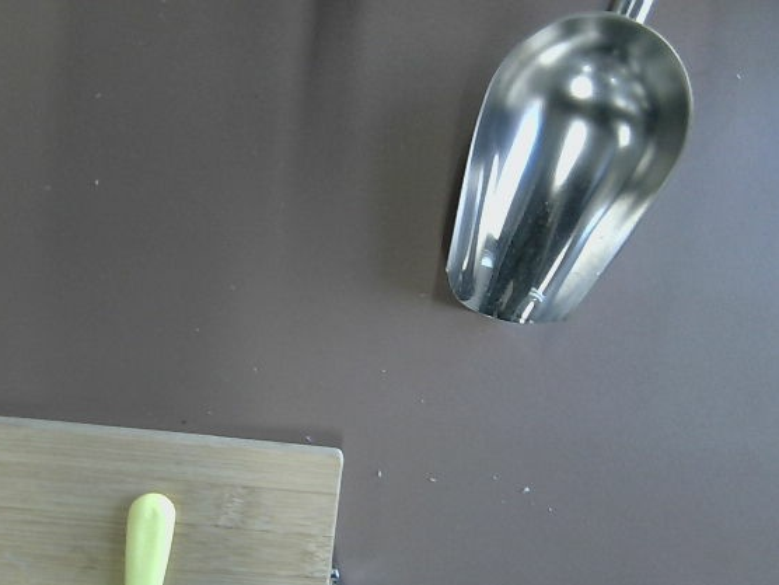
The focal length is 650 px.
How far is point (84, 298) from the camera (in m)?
0.33
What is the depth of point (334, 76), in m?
0.33
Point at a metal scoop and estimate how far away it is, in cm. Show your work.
Location: (583, 122)
Edges: (474, 133), (663, 181)
Apparent span = √((663 − 474)² + (181 − 133)²) = 195 px
True span ≈ 9.5 cm
Depth = focal length × true span ÷ apparent span = 650 × 9.5 ÷ 195 = 31.7 cm
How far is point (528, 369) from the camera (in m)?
0.35
